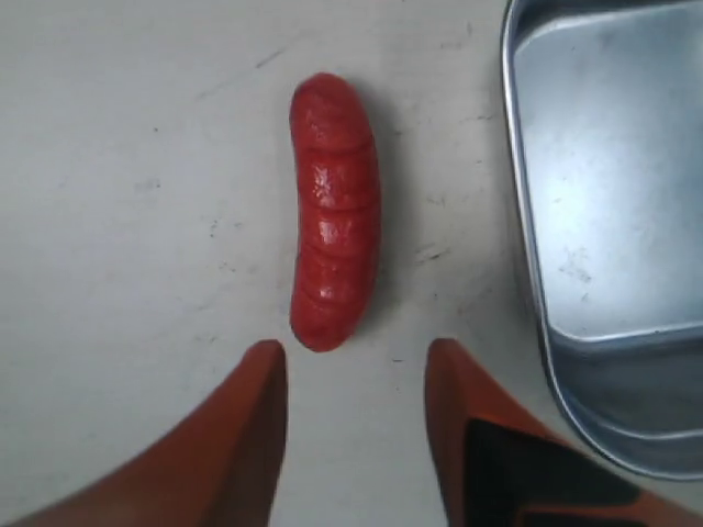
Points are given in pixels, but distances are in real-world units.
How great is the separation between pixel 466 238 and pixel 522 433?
126mm

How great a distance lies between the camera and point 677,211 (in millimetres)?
198

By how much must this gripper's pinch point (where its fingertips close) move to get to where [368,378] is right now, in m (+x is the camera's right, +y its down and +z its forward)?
(0.006, 0.022, 0.088)

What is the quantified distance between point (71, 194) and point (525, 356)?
0.589ft

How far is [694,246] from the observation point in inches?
7.83

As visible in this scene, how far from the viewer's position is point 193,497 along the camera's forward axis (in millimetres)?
63

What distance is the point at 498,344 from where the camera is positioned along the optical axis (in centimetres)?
20.5

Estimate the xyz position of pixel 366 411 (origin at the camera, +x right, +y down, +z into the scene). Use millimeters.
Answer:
(6, 66, 209)

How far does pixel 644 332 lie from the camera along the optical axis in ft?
0.664

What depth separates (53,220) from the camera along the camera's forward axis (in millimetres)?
203

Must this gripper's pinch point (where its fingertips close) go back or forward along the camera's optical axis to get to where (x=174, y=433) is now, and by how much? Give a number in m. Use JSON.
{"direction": "back", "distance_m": 0.039}

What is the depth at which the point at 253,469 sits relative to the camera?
0.287 ft

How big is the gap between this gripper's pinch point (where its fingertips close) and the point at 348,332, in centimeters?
6.5

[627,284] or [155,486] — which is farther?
[627,284]

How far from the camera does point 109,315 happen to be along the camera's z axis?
0.677ft

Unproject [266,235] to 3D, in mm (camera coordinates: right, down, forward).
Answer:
(-31, -1, 202)

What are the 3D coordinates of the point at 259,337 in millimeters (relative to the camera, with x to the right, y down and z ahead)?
(-34, 38, 206)

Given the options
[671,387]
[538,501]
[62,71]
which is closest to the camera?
[538,501]

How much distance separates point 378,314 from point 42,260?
0.128 m

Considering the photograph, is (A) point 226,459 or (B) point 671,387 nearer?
(A) point 226,459

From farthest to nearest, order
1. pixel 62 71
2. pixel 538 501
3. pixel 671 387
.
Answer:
pixel 62 71 > pixel 671 387 > pixel 538 501

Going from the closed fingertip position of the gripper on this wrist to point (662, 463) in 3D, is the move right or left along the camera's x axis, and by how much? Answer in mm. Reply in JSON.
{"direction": "right", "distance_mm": 80}

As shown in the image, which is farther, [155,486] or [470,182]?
[470,182]

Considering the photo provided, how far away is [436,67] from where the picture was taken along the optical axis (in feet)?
0.640

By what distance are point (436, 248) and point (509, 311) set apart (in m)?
0.036

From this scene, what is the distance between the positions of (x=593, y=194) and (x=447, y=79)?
0.221 ft

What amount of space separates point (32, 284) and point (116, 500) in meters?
0.171
